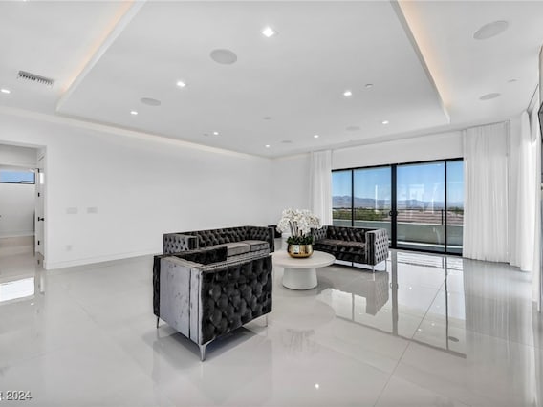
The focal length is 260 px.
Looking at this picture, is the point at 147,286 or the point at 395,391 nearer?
the point at 395,391

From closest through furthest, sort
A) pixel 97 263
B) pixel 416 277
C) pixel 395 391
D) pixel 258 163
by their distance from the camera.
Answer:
pixel 395 391 < pixel 416 277 < pixel 97 263 < pixel 258 163

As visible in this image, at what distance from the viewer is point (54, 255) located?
5.64 m

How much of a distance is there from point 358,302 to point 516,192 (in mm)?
4632

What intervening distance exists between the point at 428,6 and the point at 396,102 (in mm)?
2082

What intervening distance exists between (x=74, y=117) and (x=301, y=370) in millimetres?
6550

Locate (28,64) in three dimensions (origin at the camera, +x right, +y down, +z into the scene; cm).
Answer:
(-327, -188, 369)

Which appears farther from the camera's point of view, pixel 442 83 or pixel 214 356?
pixel 442 83

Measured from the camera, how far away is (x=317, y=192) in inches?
343

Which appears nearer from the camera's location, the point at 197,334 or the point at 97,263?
the point at 197,334

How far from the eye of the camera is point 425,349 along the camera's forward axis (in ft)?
8.05

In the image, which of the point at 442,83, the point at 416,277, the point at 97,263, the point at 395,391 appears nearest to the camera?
the point at 395,391

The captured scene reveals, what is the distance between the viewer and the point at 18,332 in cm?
292

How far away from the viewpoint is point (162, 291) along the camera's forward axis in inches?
114

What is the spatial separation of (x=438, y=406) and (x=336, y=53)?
338 cm

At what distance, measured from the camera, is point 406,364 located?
2.23m

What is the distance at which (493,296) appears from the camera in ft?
12.2

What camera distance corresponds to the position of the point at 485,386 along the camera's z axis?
1.93 meters

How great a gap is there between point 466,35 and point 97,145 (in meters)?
7.13

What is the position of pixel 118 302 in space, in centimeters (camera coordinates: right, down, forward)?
(-213, 138, 376)

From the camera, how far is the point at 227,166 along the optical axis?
8.98m

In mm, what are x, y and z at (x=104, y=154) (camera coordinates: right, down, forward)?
(-3940, -1170, 6404)

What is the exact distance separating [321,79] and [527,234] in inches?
199
